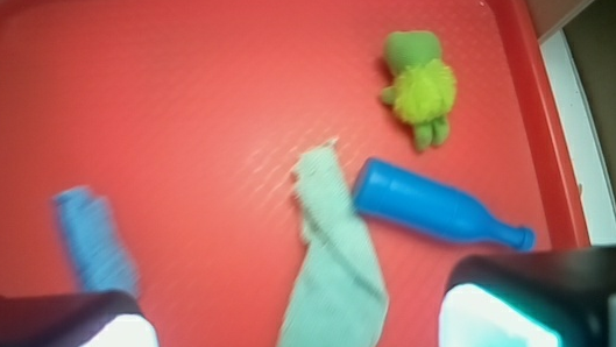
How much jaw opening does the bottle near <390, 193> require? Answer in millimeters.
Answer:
30 mm.
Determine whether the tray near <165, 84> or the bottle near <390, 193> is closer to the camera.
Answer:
The bottle.
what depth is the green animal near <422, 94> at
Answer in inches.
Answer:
9.2 in.
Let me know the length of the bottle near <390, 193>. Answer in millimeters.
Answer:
112 mm.
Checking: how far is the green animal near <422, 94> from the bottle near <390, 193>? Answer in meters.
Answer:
0.065 m.
